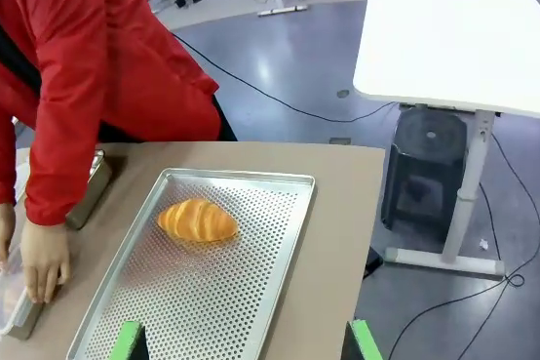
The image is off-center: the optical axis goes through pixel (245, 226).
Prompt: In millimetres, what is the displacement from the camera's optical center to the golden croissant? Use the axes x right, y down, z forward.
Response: (-74, -9, 525)

